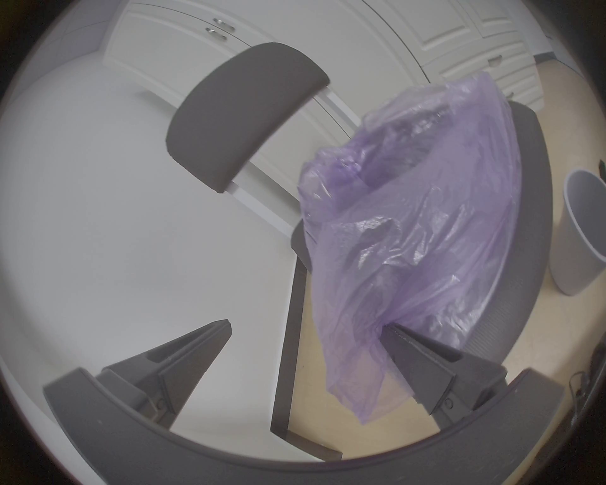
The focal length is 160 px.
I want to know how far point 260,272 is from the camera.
30.0 inches.
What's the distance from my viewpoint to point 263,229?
35.0 inches.
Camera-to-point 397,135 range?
7.9 inches.
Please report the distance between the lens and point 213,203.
28.6 inches.
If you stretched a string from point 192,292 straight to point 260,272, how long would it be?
12.6 inches.
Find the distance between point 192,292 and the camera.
20.0 inches.
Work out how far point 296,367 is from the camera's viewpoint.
25.3 inches.
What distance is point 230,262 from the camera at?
26.5 inches.
